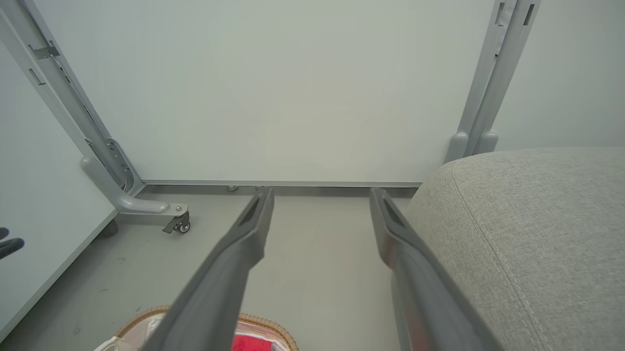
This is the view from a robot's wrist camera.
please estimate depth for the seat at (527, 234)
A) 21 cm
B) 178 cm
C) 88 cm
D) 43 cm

A

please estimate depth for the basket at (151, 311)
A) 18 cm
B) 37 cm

B

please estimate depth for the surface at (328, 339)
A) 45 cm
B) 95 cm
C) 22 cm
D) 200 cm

A

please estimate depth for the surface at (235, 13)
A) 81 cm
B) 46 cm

B

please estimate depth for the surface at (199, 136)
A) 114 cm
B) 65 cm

B

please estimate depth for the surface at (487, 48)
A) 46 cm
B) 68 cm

A

